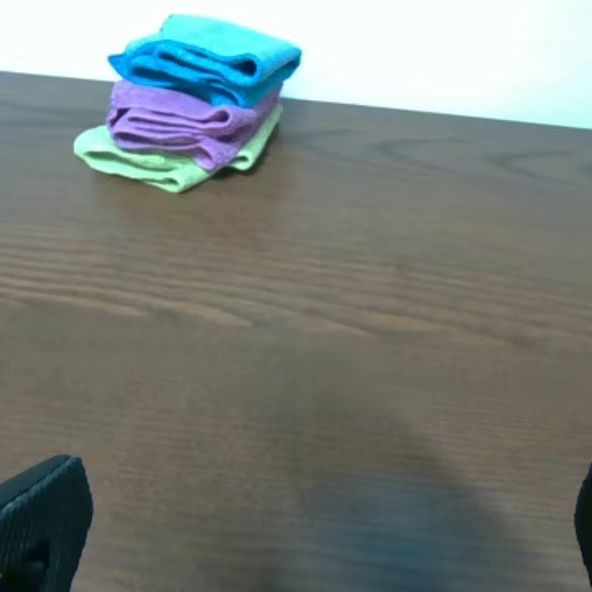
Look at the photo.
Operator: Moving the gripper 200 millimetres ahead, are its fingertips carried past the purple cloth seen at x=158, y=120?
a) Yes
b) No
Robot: b) No
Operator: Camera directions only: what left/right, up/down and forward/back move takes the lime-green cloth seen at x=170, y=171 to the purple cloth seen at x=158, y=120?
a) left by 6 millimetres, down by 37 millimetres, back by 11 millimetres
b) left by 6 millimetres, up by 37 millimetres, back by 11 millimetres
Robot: b) left by 6 millimetres, up by 37 millimetres, back by 11 millimetres
